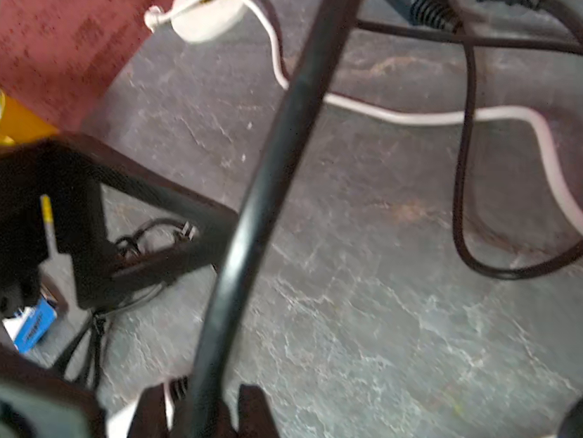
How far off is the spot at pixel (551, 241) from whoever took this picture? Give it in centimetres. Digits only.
27.4
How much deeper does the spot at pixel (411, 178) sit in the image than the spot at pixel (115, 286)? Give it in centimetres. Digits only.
13.4
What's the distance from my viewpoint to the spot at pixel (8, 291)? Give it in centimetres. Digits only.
16.8
